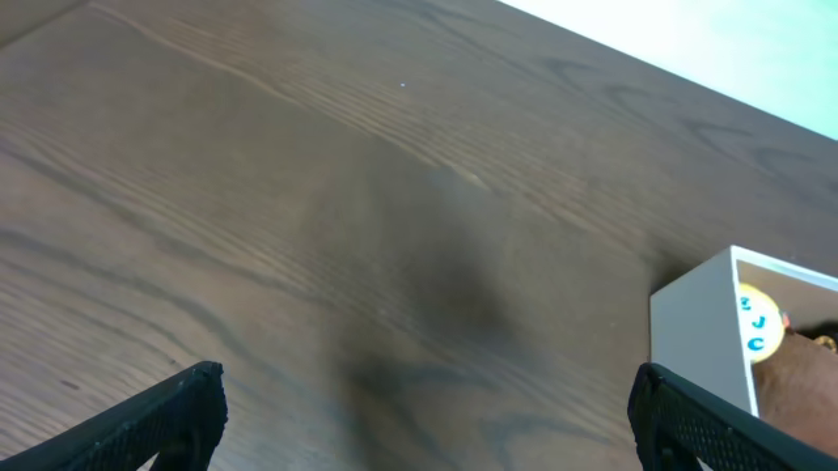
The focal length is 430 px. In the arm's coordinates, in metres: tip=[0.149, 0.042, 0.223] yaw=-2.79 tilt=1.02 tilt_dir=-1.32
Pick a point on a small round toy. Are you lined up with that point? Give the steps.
Small round toy: at (761, 322)
Spot straight below the gripper: (360, 462)
Offset right in the picture ≈ 0.276 m
Offset up in the picture ≈ 0.088 m
Picture right, in the arm's axes = (cos(yaw), sin(yaw)) = (cos(-2.79), sin(-2.79)) = (-0.939, -0.344)
Picture up, in the arm's axes = (-sin(yaw), cos(yaw)) = (0.344, -0.939)
Move = offset right · picture right + offset up · picture up = 0.276 · (-0.939, -0.344) + 0.088 · (0.344, -0.939) = (-0.229, -0.178) m
New position = tip + move = (0.149, 0.042) + (-0.229, -0.178) = (-0.080, -0.136) m
Length of the move = √((-0.229)² + (-0.178)²) = 0.290 m
Lined up (within 0.02 m)? 0.290 ≥ 0.02, so no
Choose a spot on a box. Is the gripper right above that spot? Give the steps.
Box: at (699, 342)
Spot straight below the gripper: (360, 462)
Offset right in the picture ≈ 0.242 m
Offset up in the picture ≈ 0.079 m
Picture right, in the arm's axes = (cos(yaw), sin(yaw)) = (cos(-2.79), sin(-2.79)) = (-0.939, -0.344)
Picture up, in the arm's axes = (-sin(yaw), cos(yaw)) = (0.344, -0.939)
Move = offset right · picture right + offset up · picture up = 0.242 · (-0.939, -0.344) + 0.079 · (0.344, -0.939) = (-0.200, -0.157) m
New position = tip + move = (0.149, 0.042) + (-0.200, -0.157) = (-0.051, -0.115) m
Length of the move = √((-0.200)² + (-0.157)²) = 0.254 m
Lined up (within 0.02 m)? 0.254 ≥ 0.02, so no
